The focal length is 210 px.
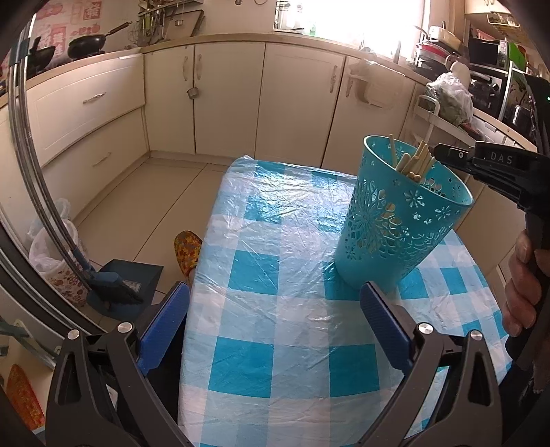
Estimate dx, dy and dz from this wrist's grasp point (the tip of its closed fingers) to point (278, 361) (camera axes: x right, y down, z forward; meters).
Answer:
(0.005, 0.096, 0.038)

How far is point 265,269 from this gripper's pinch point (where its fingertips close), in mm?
120

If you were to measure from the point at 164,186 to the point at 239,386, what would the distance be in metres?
1.114

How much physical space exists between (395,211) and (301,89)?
932 mm

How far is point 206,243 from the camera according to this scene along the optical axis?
0.861ft

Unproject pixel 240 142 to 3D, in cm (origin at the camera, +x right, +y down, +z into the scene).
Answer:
(-18.1, -44.5, 109.9)

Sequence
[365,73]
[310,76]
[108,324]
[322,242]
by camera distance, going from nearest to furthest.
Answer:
[322,242]
[108,324]
[365,73]
[310,76]

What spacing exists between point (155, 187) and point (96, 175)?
36.1 centimetres

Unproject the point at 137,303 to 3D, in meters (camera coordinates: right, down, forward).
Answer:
(-0.356, 0.210, 0.445)

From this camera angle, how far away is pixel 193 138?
1.110 metres

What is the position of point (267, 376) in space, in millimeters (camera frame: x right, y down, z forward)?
(-5, 140, 156)

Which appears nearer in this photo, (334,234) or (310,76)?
(334,234)

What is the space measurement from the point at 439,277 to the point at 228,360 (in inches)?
12.91

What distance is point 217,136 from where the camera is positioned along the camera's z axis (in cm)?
109.1

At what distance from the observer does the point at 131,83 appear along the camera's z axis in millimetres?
763

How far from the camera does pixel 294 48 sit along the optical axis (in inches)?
28.00

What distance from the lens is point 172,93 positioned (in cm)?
91.0

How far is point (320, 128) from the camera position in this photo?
967mm

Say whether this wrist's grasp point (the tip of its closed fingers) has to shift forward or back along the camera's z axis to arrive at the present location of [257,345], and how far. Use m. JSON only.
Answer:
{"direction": "forward", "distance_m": 0.049}

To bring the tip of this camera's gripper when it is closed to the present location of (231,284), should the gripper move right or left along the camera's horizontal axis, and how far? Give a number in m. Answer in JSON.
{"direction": "left", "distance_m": 0.046}

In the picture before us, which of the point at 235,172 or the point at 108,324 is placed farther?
the point at 108,324

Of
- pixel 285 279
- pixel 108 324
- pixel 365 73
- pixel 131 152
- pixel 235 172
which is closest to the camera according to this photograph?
pixel 285 279

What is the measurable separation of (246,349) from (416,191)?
0.201 m

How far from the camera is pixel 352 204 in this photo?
0.210 m

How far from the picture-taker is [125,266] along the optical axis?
649 mm

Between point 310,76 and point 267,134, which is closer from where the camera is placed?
point 310,76

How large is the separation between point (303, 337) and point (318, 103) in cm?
99.2
